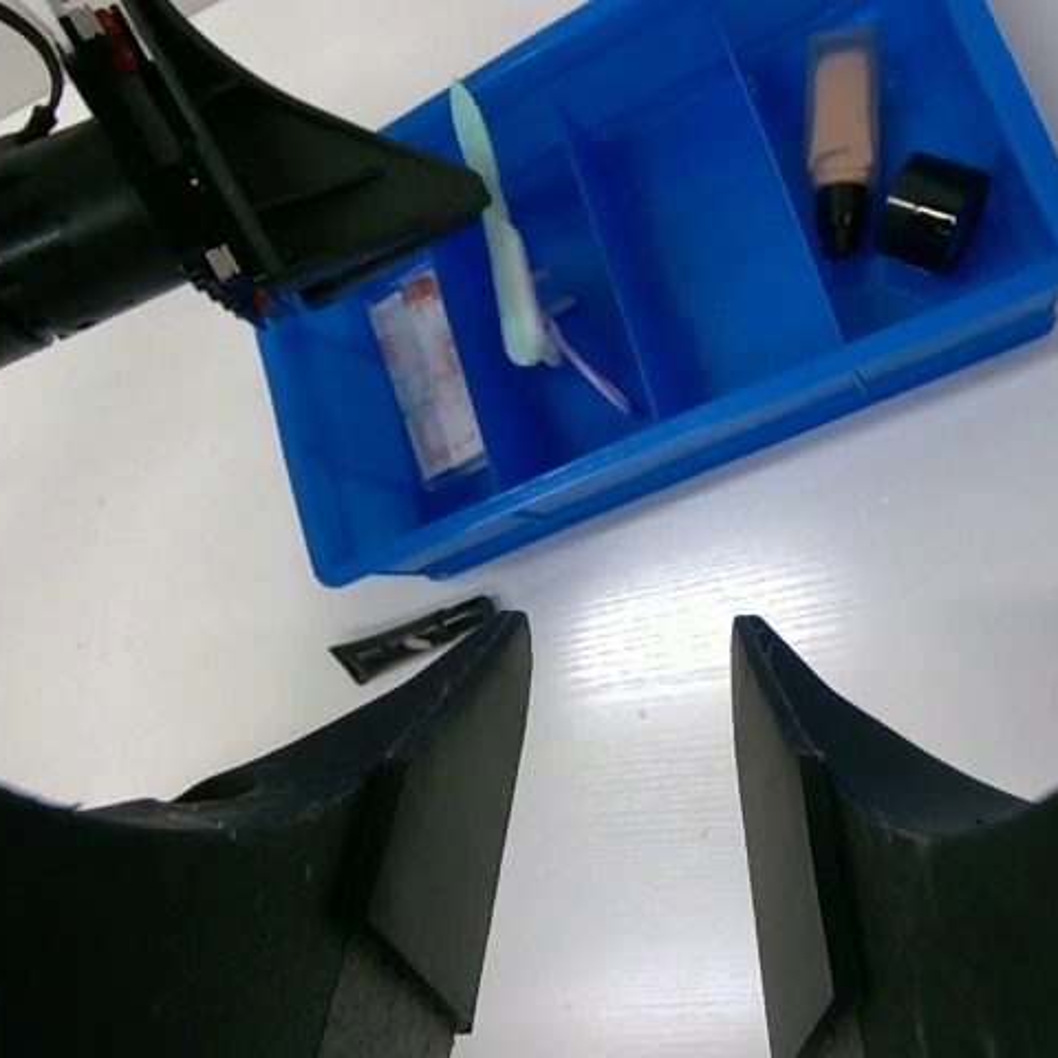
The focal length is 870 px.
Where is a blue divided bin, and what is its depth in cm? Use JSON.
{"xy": [649, 120], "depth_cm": 44.2}
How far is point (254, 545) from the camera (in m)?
0.52
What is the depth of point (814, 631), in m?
0.40
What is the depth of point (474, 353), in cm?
41.4
